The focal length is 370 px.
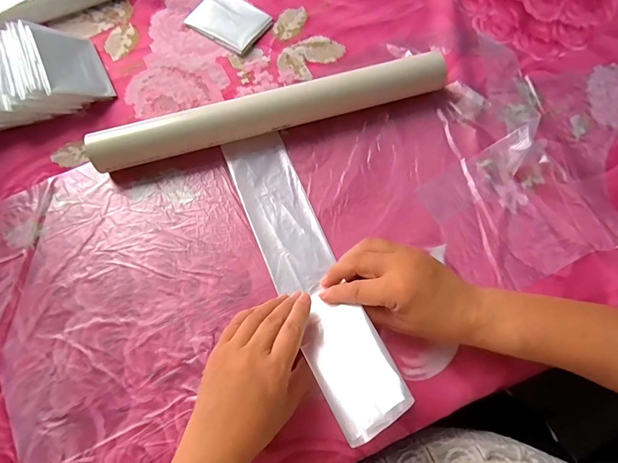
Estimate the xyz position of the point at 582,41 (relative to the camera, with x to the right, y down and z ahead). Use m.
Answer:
(0.307, -0.214, 0.427)

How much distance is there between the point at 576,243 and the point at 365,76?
26.0 cm

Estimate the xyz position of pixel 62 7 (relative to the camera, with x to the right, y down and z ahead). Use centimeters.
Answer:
(-28.9, -26.3, 41.6)

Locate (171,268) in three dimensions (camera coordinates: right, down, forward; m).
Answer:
(-0.131, 0.035, 0.342)

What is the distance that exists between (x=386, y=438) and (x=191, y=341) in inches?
7.40

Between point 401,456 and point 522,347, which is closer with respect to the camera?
point 522,347

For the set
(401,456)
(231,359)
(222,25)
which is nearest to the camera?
(231,359)

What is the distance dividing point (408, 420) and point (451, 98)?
321 mm

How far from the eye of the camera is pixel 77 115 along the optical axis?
38.6 cm

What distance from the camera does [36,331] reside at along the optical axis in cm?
32.1

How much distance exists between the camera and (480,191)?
373mm

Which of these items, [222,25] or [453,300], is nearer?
[453,300]

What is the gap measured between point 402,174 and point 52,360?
1.214 feet

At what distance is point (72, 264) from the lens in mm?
340

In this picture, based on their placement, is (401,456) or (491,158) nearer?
(401,456)

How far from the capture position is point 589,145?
39.3 cm

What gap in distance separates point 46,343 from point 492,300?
1.260 feet

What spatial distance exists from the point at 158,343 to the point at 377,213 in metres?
0.238

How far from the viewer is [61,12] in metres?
0.419

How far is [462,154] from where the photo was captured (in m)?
0.388

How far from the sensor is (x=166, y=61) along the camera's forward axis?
0.410 m

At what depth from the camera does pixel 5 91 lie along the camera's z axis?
0.349 m

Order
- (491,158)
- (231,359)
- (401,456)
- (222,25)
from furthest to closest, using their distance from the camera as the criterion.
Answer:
(222,25) → (491,158) → (401,456) → (231,359)
